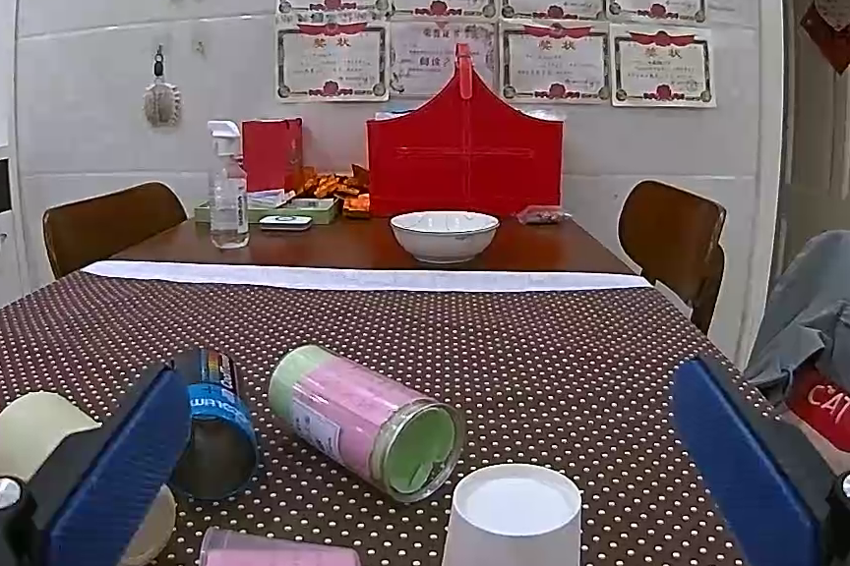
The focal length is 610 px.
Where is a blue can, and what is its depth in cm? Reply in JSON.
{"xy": [217, 423], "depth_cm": 33.7}
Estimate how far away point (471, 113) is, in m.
1.259
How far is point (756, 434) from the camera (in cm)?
8.3
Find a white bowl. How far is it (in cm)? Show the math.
Position in the image: (444, 236)
Edge pixels: (394, 237), (493, 237)
Apparent span = 493 - 394 = 99 px
Real span: about 15.1 cm
Depth = focal length * real span / apparent span = 610 * 15.1 / 99 = 93.0 cm
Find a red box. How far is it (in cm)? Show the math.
Position in the image: (465, 162)
Edge pixels: (365, 129), (563, 132)
Apparent span = sqrt((563 - 365)^2 + (132 - 129)^2) = 198 px
Real span: about 42.2 cm
Depth = focal length * real span / apparent span = 610 * 42.2 / 198 = 130.0 cm
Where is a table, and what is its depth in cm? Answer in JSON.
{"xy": [527, 334], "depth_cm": 62.5}
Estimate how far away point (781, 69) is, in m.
1.437
